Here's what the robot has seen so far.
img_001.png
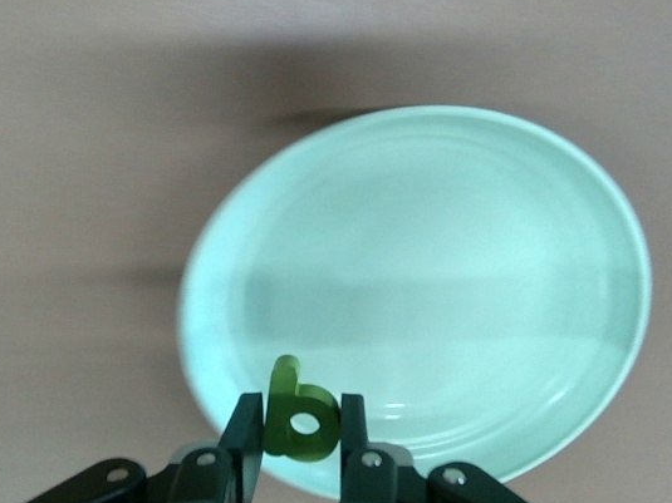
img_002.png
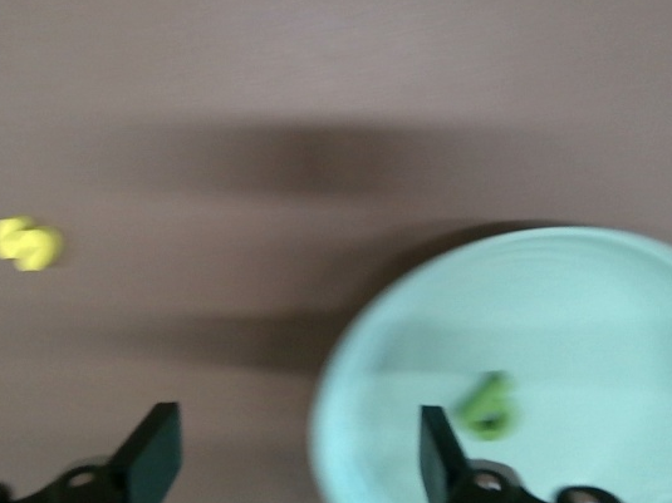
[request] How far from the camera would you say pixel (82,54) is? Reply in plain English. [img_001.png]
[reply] About 18.1 cm from the camera.
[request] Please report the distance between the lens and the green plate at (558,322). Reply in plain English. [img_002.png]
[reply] I'd estimate 22.2 cm.
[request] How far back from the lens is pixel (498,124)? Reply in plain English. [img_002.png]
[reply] That's 20.2 cm.
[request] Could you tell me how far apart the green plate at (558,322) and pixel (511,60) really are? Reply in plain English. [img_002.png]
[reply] Best guess: 11.7 cm.
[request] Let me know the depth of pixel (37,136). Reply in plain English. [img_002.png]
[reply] 20.9 cm or so.
